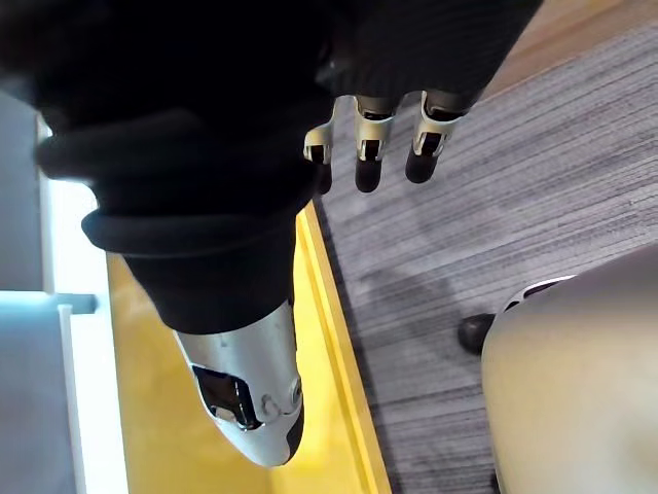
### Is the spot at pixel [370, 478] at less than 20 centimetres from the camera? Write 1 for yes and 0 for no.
0

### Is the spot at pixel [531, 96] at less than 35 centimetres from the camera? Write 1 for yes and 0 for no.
0

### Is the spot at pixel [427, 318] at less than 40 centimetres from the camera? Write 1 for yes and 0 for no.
0

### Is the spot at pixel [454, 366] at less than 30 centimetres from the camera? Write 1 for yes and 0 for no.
0

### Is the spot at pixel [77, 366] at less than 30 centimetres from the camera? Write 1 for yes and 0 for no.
0

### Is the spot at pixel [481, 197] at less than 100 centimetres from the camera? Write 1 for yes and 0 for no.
1

